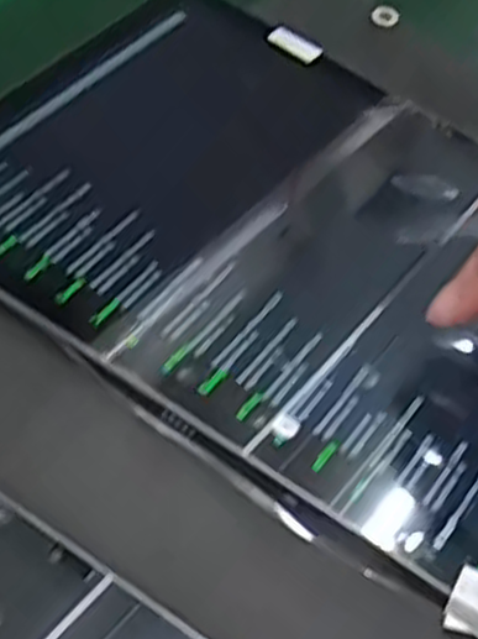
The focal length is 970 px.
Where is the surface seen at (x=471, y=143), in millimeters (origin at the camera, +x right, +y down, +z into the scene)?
(84, -63, 352)

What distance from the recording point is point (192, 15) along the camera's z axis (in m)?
0.386

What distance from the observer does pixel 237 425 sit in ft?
0.886

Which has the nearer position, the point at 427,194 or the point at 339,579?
the point at 339,579

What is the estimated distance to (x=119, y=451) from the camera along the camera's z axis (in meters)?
0.265

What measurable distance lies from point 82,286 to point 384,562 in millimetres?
123

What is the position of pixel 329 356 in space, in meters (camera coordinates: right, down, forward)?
(0.027, 0.011, 0.288)

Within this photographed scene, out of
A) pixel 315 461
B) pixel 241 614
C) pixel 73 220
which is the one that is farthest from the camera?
pixel 73 220

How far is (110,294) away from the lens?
29.6 centimetres

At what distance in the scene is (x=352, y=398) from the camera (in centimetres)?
28.2

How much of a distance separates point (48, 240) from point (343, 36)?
18.0cm

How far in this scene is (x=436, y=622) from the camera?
0.244 meters

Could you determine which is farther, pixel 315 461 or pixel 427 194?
pixel 427 194

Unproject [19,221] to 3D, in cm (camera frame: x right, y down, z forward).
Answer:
(-6.8, -3.0, 31.1)

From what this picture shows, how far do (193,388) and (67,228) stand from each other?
0.071 m

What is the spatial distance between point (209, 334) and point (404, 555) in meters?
0.087

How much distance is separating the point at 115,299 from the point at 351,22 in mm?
189

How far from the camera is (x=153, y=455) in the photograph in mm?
266

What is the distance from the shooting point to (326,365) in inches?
11.29

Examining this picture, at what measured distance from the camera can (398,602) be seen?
0.809 feet

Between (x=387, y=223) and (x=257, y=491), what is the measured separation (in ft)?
0.376

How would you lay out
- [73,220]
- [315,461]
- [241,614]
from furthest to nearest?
[73,220]
[315,461]
[241,614]

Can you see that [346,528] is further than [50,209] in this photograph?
No
